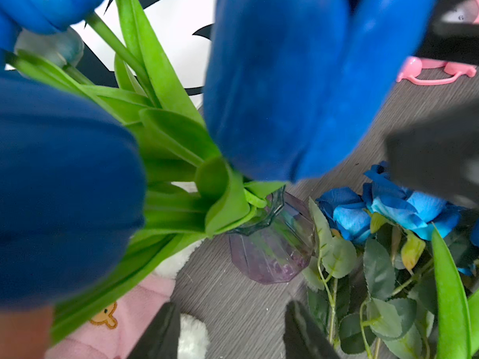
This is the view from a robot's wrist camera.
**Question:** In the frame, are the gripper jaws left or right of the vase near x=287, y=250?
**Answer:** Left.

**Question:** Hey, if I nudge the gripper 300 mm forward, are the fingertips going to end up short of the vase near x=287, y=250?
**Answer:** No.

